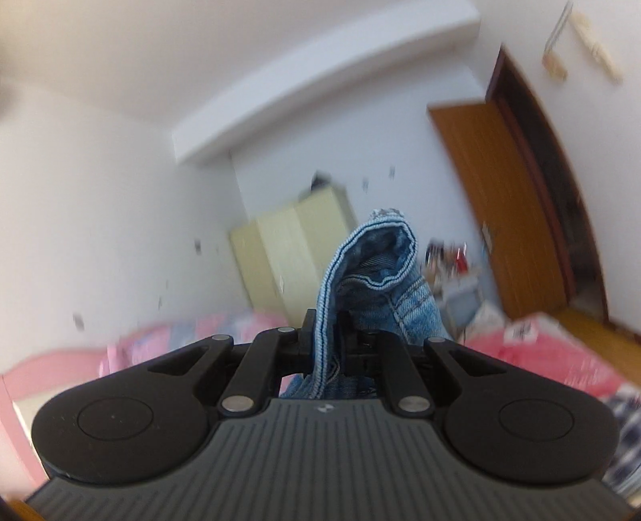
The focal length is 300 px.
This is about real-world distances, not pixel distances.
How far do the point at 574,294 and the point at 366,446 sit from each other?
288.9 centimetres

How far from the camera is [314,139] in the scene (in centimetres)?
281.9

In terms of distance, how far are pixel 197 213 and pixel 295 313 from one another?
1.204 metres

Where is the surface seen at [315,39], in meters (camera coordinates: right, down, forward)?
(-0.048, -1.696, 1.863)

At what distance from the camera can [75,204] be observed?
1.343m

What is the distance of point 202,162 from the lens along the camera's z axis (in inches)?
104.03

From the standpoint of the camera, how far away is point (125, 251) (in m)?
1.639

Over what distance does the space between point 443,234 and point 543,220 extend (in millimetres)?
948

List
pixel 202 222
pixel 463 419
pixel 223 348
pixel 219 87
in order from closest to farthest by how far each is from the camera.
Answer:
1. pixel 463 419
2. pixel 223 348
3. pixel 219 87
4. pixel 202 222

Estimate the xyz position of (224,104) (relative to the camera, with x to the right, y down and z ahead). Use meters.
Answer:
(-0.811, -1.295, 2.172)

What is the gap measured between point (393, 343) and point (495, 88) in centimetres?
278.5

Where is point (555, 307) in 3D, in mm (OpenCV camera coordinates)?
(1965, 421, 1931)

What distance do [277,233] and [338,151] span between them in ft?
3.311

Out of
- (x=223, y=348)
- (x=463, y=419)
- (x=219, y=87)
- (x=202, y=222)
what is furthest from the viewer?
(x=202, y=222)

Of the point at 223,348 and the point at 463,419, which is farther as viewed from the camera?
the point at 223,348

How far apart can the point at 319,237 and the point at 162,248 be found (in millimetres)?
1225

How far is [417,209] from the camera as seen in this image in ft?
8.282

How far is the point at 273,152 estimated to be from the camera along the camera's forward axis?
2.986m

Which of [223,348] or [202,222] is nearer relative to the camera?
[223,348]

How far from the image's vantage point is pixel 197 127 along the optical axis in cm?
227.6

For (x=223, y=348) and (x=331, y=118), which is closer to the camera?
(x=223, y=348)

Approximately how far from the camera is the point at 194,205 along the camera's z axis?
96.33 inches

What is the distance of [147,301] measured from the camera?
1.692 m
